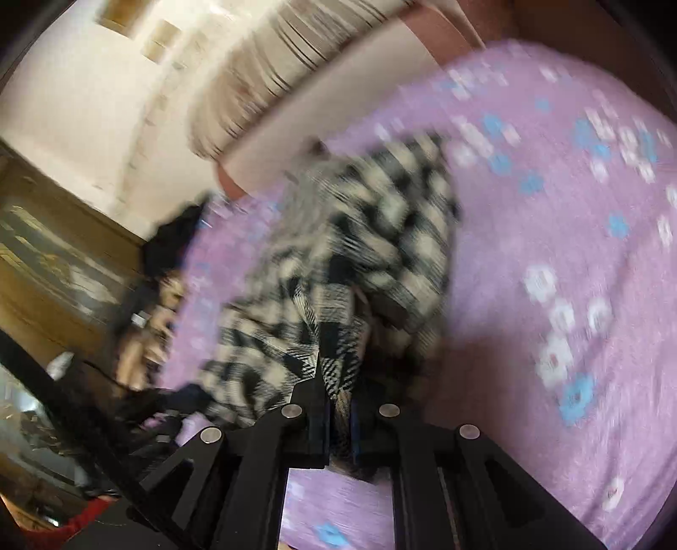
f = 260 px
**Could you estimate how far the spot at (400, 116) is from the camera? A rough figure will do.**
~33 cm

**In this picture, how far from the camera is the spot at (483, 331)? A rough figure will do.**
~13 cm

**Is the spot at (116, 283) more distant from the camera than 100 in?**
no

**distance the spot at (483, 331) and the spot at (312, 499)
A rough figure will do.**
~16 cm

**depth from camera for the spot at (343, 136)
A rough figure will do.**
~46 cm

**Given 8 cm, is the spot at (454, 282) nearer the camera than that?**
no

